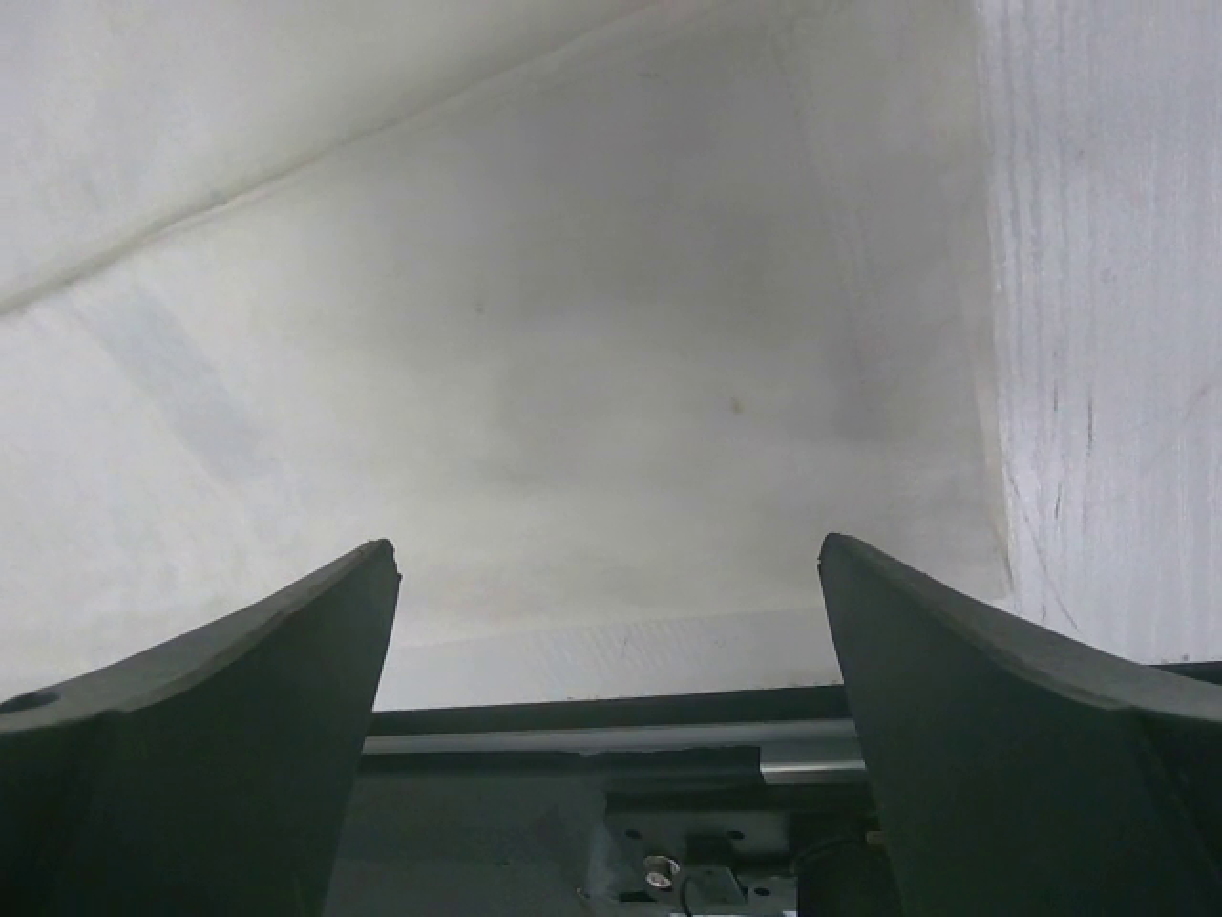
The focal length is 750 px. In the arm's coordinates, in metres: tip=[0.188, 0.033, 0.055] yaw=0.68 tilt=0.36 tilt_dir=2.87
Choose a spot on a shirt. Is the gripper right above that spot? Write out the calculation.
Shirt: at (573, 344)
Spot straight below the gripper: (647, 439)
Gap right in the image ~ -0.018 m
Gap up in the image ~ 0.024 m
Image right, in the arm's axes = (cos(yaw), sin(yaw)) = (cos(0.68), sin(0.68)) = (0.778, 0.629)
Image up, in the arm's axes = (-sin(yaw), cos(yaw)) = (-0.629, 0.778)
Move = gap right * image right + gap up * image up = -0.018 * (0.778, 0.629) + 0.024 * (-0.629, 0.778) = (-0.029, 0.007) m
New position = tip + move = (0.188, 0.033) + (-0.029, 0.007) = (0.159, 0.040) m
Length of the move = sqrt((-0.029)**2 + 0.007**2) = 0.030 m
Lined up (within 0.02 m)? 0.030 >= 0.02, so no
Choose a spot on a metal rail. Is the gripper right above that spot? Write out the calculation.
Metal rail: at (764, 736)
Spot straight below the gripper: (647, 439)
Gap right in the image ~ 0.041 m
Gap up in the image ~ -0.115 m
Image right, in the arm's axes = (cos(yaw), sin(yaw)) = (cos(0.68), sin(0.68)) = (0.778, 0.629)
Image up, in the arm's axes = (-sin(yaw), cos(yaw)) = (-0.629, 0.778)
Move = gap right * image right + gap up * image up = 0.041 * (0.778, 0.629) + (-0.115) * (-0.629, 0.778) = (0.104, -0.064) m
New position = tip + move = (0.188, 0.033) + (0.104, -0.064) = (0.292, -0.031) m
Length of the move = sqrt(0.104**2 + (-0.064)**2) = 0.122 m
Lined up (within 0.02 m)? 0.122 >= 0.02, so no
